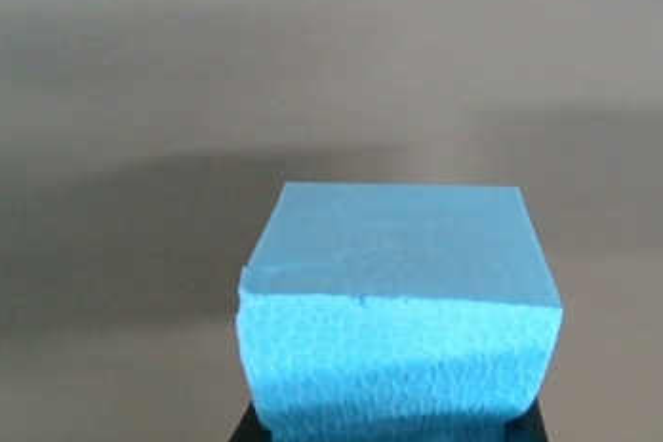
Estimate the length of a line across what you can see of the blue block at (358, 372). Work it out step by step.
Real size ≈ 5.1 cm
Opposite edges: (245, 371), (541, 376)
Size in pixels = sqrt((541 - 245)^2 + (376 - 371)^2) = 296 px
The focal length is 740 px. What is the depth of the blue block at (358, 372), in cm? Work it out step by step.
Distance = focal length * real size / size in pixels = 740 * 5.1 / 296 = 12.7 cm
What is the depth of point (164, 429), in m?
0.33
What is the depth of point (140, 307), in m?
0.31
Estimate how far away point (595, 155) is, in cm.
30.3
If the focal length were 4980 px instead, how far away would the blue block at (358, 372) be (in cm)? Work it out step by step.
Distance = focal length * real size / size in pixels = 4980 * 5.1 / 296 = 85.8 cm
